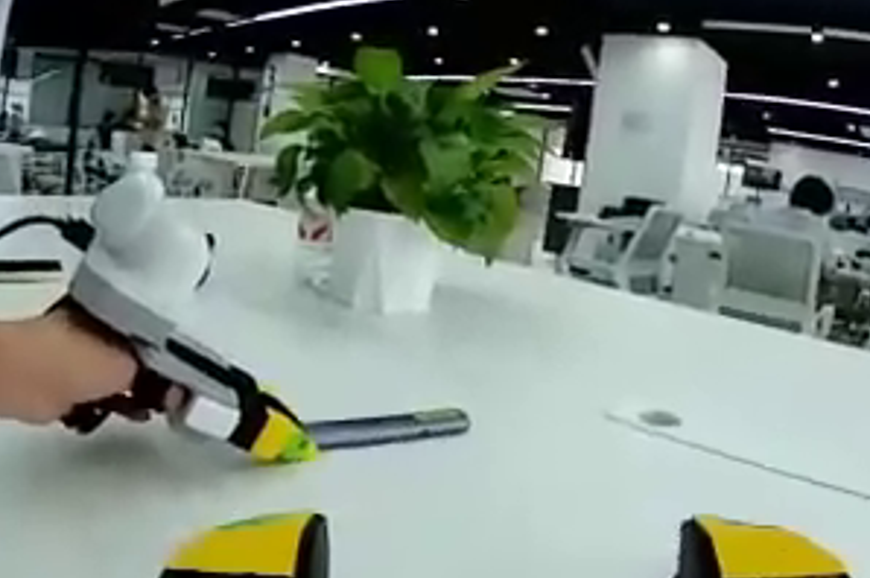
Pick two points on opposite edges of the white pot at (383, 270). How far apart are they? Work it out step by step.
Real size: about 13.5 cm
Opposite edges: (333, 257), (438, 270)
Size in the image = sqrt((438 - 333)^2 + (270 - 257)^2) = 106 px
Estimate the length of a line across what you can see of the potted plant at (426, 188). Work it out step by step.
Real size: about 26.8 cm
Opposite edges: (343, 77), (474, 252)
Size in the image = sqrt((474 - 343)^2 + (252 - 77)^2) = 219 px
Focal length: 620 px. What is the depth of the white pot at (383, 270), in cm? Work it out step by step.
Distance = focal length * real size / size in the image = 620 * 13.5 / 106 = 79.0 cm
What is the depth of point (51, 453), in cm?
28.9
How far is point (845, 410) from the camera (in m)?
0.59
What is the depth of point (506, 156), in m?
0.77
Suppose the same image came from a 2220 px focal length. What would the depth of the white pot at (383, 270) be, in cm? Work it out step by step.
Distance = focal length * real size / size in the image = 2220 * 13.5 / 106 = 282.7 cm
